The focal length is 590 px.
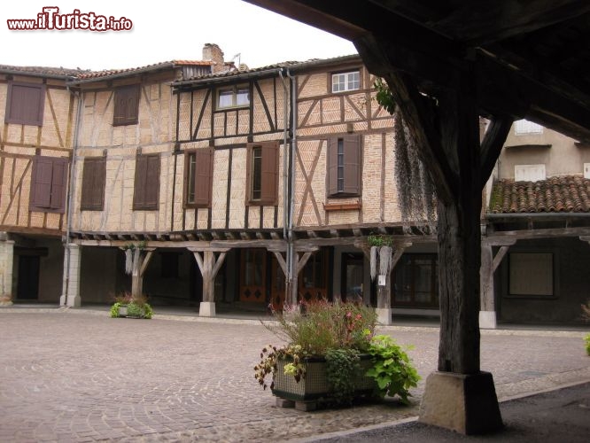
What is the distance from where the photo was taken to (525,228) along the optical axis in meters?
15.9

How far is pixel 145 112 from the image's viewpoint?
19.4m

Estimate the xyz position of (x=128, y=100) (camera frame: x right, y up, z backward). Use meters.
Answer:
(-5.53, 4.03, -19.66)

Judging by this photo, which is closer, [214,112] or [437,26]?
[437,26]

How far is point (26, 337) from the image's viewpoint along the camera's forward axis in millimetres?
11805

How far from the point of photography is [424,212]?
601 centimetres

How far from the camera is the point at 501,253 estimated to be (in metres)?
14.4

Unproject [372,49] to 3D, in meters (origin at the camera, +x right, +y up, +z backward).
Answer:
(0.57, 1.26, -4.30)

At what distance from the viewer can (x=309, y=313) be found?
6246mm

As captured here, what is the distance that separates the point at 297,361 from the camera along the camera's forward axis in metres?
5.72

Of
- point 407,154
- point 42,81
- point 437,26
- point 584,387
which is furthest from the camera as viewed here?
point 42,81

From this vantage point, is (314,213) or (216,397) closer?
(216,397)

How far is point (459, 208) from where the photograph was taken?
4895 millimetres

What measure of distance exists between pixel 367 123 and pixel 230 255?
7.93 metres

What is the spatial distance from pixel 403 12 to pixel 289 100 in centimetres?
1285

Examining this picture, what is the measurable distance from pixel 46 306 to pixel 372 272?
11.6 m

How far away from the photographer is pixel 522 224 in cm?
1580

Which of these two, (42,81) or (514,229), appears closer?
(514,229)

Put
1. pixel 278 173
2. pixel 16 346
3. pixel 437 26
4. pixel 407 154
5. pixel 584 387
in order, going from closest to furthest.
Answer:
pixel 437 26 → pixel 407 154 → pixel 584 387 → pixel 16 346 → pixel 278 173

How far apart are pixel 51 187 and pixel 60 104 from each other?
9.64 ft

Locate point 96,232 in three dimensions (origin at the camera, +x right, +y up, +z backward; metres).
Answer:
(-6.64, -0.37, -19.70)

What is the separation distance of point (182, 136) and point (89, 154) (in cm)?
379

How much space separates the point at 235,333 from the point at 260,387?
6.74 metres
